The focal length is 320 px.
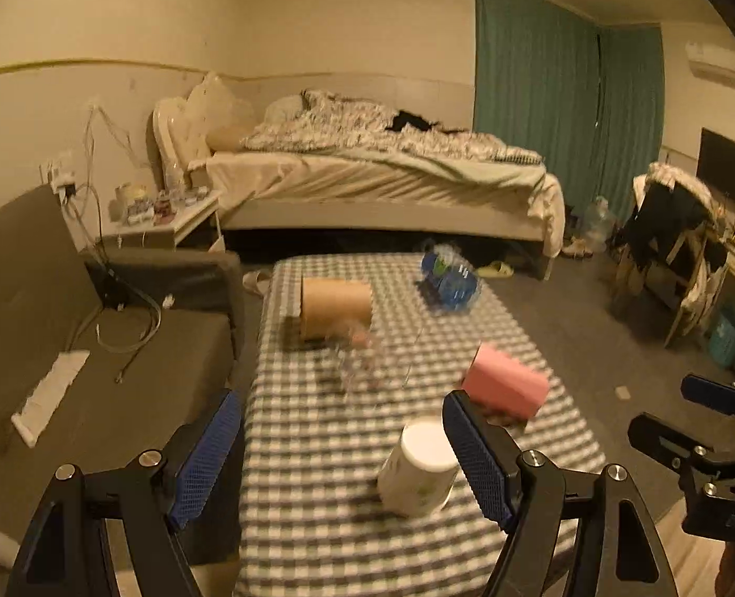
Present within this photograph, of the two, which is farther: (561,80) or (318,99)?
(561,80)

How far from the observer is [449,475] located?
21.0 cm

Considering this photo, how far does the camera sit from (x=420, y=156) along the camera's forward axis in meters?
1.419

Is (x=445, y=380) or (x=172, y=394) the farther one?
(x=172, y=394)

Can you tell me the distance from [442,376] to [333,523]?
22.5 cm

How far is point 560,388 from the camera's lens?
0.368 meters

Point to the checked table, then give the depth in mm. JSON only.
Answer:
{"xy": [327, 527], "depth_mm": 223}

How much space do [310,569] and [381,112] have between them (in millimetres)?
2150

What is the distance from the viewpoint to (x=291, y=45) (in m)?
2.142

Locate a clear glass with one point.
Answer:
(357,364)

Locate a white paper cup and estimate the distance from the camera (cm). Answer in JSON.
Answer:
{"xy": [417, 469], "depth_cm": 20.8}

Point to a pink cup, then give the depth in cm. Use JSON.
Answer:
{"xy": [504, 388], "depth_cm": 31.8}

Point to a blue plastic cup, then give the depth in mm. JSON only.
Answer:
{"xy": [449, 280], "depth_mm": 496}

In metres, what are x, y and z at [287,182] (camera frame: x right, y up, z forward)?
(-0.367, 0.546, 1.409)

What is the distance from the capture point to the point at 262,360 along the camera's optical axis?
0.389 m

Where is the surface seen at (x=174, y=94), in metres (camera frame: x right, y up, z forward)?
(-1.026, 1.146, 1.268)

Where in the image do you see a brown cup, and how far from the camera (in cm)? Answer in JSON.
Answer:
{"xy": [335, 309], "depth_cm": 39.2}

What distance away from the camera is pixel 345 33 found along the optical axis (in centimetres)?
212.4

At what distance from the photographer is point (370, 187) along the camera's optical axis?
144.7 cm

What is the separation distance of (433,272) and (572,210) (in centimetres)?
342.6

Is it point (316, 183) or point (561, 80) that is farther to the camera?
point (561, 80)

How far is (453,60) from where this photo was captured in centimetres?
228.7

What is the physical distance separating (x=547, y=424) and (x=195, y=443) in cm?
37.9
